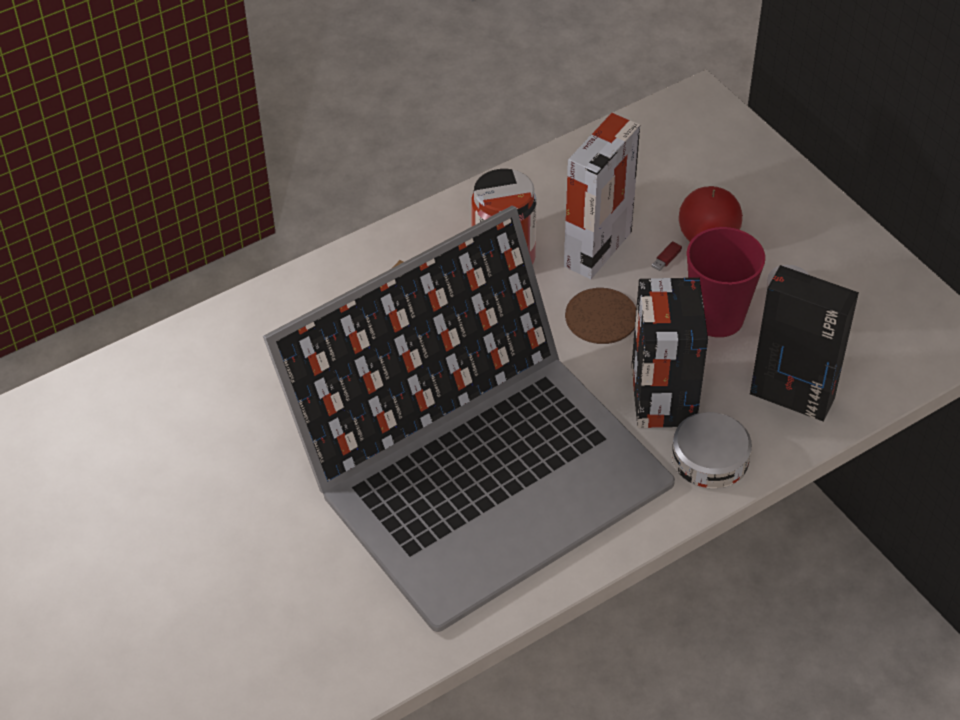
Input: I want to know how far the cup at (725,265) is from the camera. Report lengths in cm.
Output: Somewhere near 210 cm.
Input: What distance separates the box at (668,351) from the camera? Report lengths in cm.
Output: It's about 191 cm away.
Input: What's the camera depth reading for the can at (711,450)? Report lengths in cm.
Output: The camera is 195 cm from the can at (711,450).
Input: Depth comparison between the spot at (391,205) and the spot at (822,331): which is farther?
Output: The spot at (391,205) is further away.
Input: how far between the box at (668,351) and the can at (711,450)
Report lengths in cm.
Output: My estimate is 12 cm.
